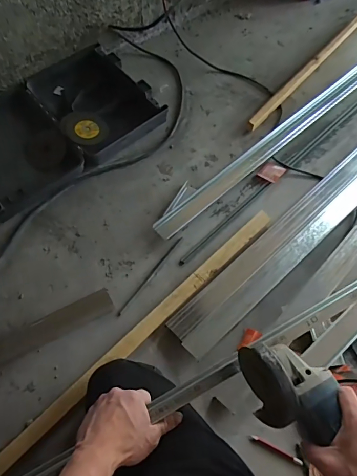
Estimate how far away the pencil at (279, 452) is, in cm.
69.8
